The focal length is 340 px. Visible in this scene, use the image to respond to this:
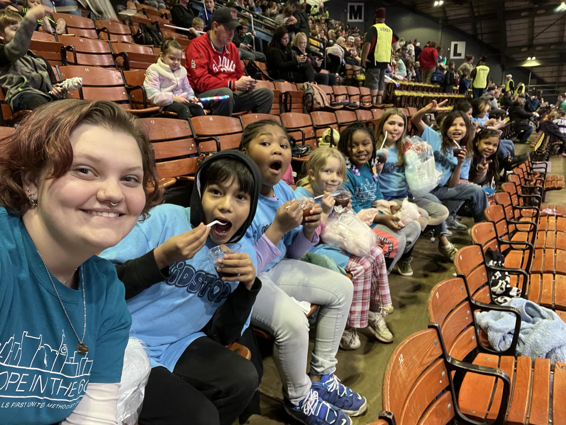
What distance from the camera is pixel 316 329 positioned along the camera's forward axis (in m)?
1.83

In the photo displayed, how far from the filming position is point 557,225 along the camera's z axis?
3.23 m

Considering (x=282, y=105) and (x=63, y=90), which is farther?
(x=282, y=105)

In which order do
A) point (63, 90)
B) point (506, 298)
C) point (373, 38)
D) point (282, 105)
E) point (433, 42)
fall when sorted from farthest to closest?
point (433, 42) > point (373, 38) > point (282, 105) > point (63, 90) > point (506, 298)

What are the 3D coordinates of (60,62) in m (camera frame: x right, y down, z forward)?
(-2.47, -1.66, 3.76)

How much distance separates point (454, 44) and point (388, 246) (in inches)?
874

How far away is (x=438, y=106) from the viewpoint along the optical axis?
3400mm

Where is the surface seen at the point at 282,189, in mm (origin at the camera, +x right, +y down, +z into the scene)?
(-1, -134, 1969)

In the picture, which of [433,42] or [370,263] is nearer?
[370,263]

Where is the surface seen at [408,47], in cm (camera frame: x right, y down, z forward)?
(477, -626, 1284)

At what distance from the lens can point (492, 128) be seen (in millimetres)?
3846

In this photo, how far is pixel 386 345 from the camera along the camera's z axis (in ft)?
7.32

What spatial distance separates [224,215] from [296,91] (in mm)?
4684

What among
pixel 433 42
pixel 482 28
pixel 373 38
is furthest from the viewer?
pixel 482 28

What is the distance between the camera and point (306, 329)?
1511mm

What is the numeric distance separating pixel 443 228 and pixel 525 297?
4.24 feet

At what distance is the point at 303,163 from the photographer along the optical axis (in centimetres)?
284

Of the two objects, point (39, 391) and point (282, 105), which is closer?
point (39, 391)

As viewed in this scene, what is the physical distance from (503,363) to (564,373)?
213mm

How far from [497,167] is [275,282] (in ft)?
13.3

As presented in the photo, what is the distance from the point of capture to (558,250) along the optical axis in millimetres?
2662

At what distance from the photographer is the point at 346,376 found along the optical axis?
1952 mm

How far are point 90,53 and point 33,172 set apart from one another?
452 centimetres
